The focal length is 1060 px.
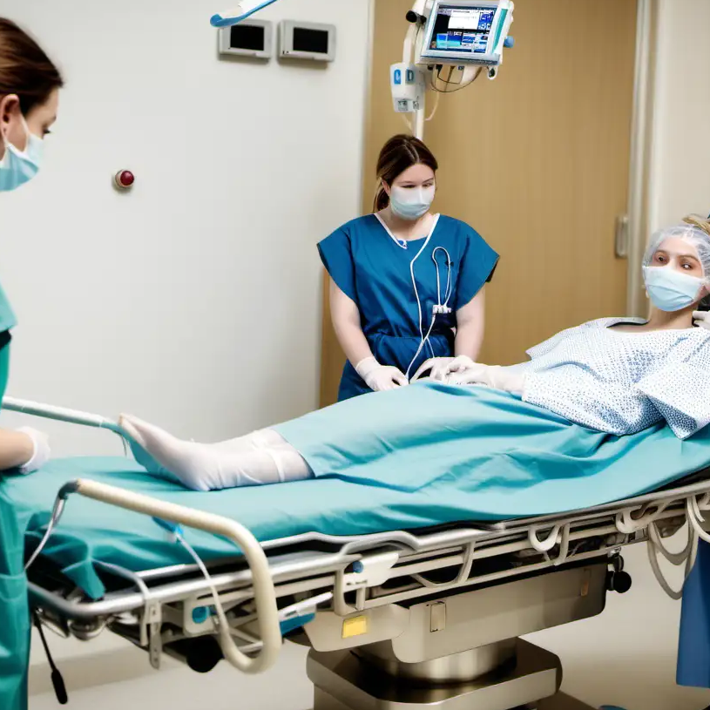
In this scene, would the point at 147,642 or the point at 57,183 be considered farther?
the point at 57,183

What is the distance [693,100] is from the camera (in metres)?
3.87

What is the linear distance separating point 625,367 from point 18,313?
170cm

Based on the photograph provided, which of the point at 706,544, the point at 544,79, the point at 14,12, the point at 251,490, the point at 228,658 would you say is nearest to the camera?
the point at 228,658

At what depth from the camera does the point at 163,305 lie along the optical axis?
317 cm

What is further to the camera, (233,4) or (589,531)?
(233,4)

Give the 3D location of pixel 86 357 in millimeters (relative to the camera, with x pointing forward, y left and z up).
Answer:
(3084, 777, -7)

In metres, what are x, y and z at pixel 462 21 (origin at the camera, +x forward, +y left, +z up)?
(2.75, -0.28, 0.87)

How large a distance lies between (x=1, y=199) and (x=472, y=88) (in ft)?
5.17

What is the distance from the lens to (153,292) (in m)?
3.15

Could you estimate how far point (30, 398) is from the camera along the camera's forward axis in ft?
9.77

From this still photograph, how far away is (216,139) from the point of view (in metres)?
3.17

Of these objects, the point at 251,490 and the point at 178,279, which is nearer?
the point at 251,490

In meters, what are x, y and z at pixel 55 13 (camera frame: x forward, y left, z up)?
(2.91, 0.82, 0.94)

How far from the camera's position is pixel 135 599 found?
1.30 metres

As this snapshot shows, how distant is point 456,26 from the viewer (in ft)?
9.04

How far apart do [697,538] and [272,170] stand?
1802 millimetres

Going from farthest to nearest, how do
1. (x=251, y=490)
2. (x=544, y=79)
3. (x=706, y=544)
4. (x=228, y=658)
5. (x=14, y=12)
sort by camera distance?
(x=544, y=79) → (x=14, y=12) → (x=706, y=544) → (x=251, y=490) → (x=228, y=658)

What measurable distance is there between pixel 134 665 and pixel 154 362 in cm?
90

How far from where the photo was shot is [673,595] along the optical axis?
81.7 inches

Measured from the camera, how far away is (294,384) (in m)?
3.39

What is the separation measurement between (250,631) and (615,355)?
105cm

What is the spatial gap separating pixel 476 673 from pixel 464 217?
6.28 feet
